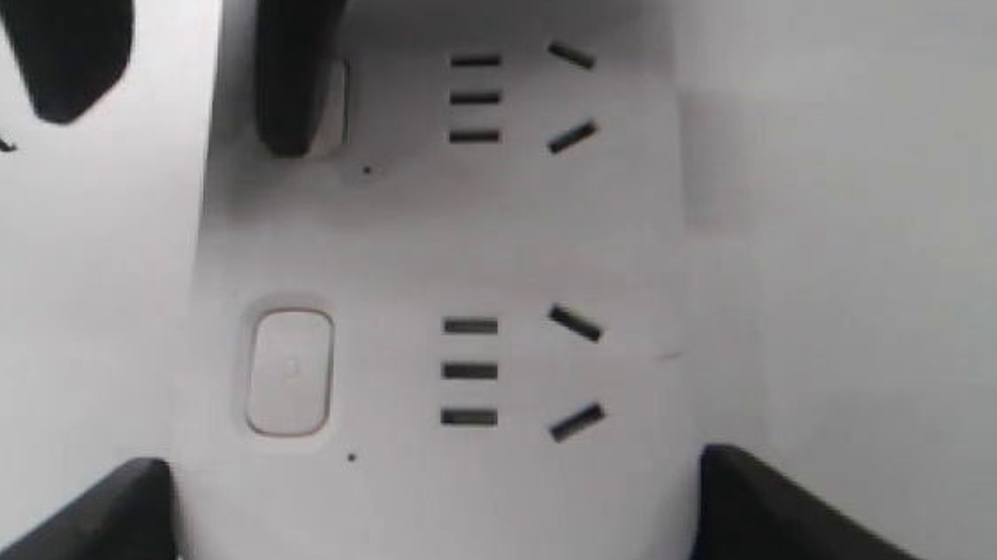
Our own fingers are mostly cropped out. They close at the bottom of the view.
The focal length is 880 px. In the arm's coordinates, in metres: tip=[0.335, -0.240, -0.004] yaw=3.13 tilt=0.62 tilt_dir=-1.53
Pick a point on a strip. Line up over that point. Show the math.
Strip: pixel (427, 519)
Going straight down, the gripper lands at: (435, 552)
Error right in the image ≈ -0.001 m
Error up in the image ≈ 0.004 m
Image right, in the arm's axes = (cos(yaw), sin(yaw)) = (cos(3.13), sin(3.13)) = (-1.000, 0.012)
Image up, in the arm's axes = (-sin(yaw), cos(yaw)) = (-0.012, -1.000)
Move = error right × image right + error up × image up = -0.001 × (-1.000, 0.012) + 0.004 × (-0.012, -1.000) = (0.001, -0.004) m
Target = tip + move = (0.335, -0.240) + (0.001, -0.004) = (0.336, -0.244) m
Distance to move = √(0.001² + (-0.004)²) = 0.004 m
Lined up to begin with (within 0.02 m)? 0.004 < 0.02, so yes
